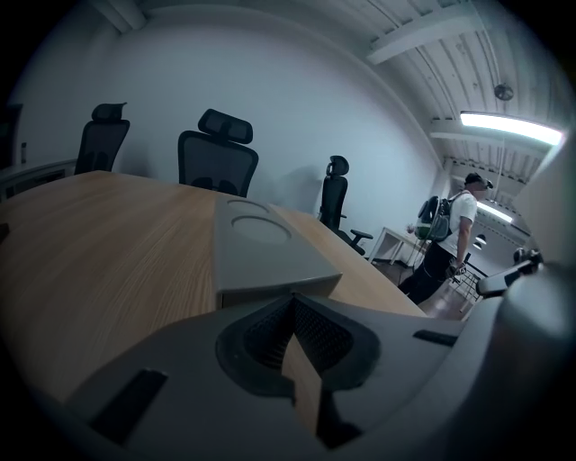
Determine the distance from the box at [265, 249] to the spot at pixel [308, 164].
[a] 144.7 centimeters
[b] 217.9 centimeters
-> a
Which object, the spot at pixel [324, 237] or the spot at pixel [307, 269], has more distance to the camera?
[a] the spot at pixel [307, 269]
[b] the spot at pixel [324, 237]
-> b
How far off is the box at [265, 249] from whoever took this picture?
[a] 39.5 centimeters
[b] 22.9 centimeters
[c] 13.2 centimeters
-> c
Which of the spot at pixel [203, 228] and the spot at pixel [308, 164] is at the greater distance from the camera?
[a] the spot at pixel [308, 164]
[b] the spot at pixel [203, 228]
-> a
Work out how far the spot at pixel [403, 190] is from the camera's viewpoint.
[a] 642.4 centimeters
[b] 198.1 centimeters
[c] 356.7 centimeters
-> b
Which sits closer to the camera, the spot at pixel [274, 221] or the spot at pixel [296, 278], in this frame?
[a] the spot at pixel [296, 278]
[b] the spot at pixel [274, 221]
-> a
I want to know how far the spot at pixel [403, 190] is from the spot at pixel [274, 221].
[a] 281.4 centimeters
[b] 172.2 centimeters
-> a
